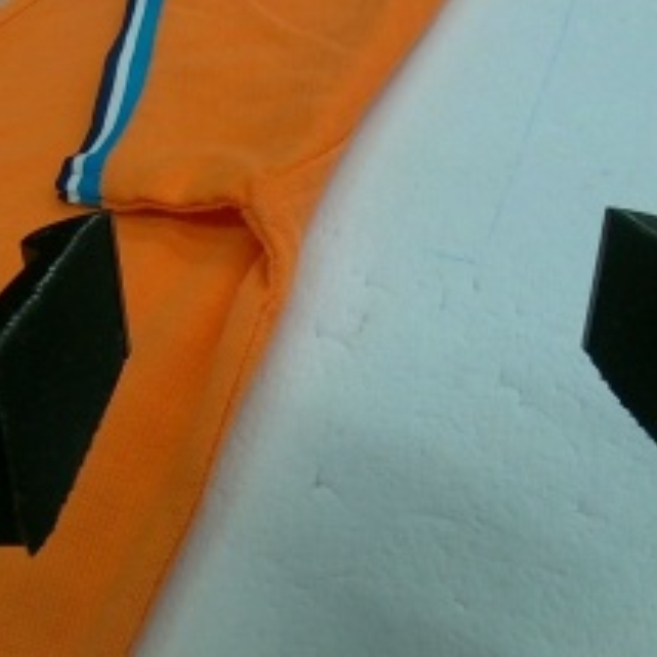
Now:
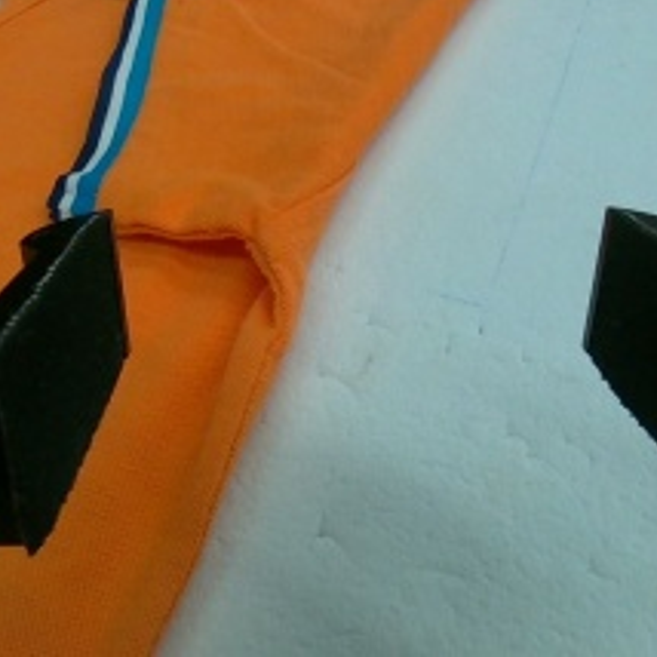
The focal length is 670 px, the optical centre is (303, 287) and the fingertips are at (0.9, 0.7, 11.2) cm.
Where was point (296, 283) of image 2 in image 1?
[290, 247]
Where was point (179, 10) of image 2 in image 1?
out of view
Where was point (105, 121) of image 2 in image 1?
[109, 103]
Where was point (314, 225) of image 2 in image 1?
[309, 191]
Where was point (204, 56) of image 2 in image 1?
[203, 36]
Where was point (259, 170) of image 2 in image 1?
[255, 141]
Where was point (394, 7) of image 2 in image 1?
out of view
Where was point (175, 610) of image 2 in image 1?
[176, 555]
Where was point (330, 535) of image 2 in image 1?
[325, 484]
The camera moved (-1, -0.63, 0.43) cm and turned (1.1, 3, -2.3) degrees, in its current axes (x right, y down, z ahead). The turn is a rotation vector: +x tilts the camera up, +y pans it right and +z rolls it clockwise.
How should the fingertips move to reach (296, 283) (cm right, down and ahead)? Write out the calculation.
In image 1: (290, 247)
Lens distortion: small
With the camera's turn undone = (290, 247) rotated by (-1.1, -3, 2.3) degrees = (256, 259)
Parallax in x = 256 - 296 = -40 px
Pixels from centre = 256 - 303 = -47 px
Depth = (focal length * move right - pixels from centre * move ahead) / parallax = (670 * (-1) - (-47) * 0.43) / (-40) = (-670 - (-20.21)) / (-40) = -649.79 / (-40) = 16.2 cm
Right of the camera = (x - centre x) * depth / focal length = (296 - 303) * 16.2 / 670 = -0.2 cm
Down from the camera = (y - centre y) * depth / focal length = (283 - 287) * 16.2 / 670 = -0.1 cm
From the fingertips = (right, down, depth) - fingertips = (-0.2, -0.1, 16.2) - (0.9, 0.7, 11.2) = (-1.1, -0.8, 5.0) cm
Between the fingers? no
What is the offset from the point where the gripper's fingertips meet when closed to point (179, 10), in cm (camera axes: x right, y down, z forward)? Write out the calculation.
In image 1: out of view, so can't triangulate
Depth by eye ~ 25.9 cm
Right of the camera = (x - centre x) * depth / focal length = (179 - 303) * 25.9 / 670 = -4.8 cm
Down from the camera = (y - centre y) * depth / focal length = (10 - 287) * 25.9 / 670 = -10.7 cm
From the fingertips = (right, down, depth) - fingertips = (-4.8, -10.7, 25.9) - (0.9, 0.7, 11.2) = (-5.7, -11.4, 14.7) cm
Between the fingers? no
